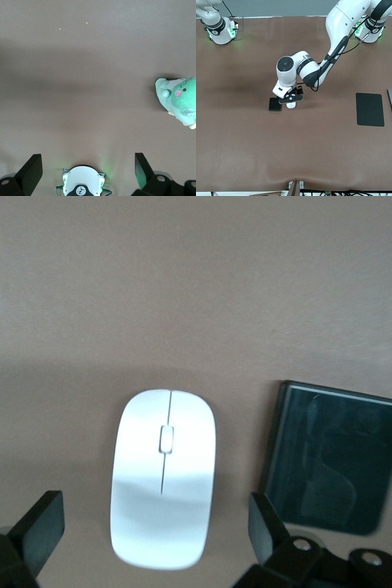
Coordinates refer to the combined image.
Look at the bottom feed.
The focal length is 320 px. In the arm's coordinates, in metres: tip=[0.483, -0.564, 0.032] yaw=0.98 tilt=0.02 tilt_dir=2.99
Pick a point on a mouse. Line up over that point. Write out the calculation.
Mouse: at (163, 478)
Spot straight below the gripper: (158, 503)
Gap right in the picture ≈ 0.004 m
Gap up in the picture ≈ 0.016 m
Picture right, in the arm's axes = (cos(yaw), sin(yaw)) = (cos(0.98), sin(0.98)) = (0.557, 0.830)
Picture up, in the arm's axes = (-sin(yaw), cos(yaw)) = (-0.830, 0.557)
Move = gap right · picture right + gap up · picture up = 0.004 · (0.557, 0.830) + 0.016 · (-0.830, 0.557) = (-0.011, 0.012) m
New position = tip + move = (0.483, -0.564) + (-0.011, 0.012) = (0.472, -0.552) m
Length of the move = √((-0.011)² + 0.012²) = 0.016 m
Lined up before moving (within 0.02 m)? 0.016 < 0.02, so yes
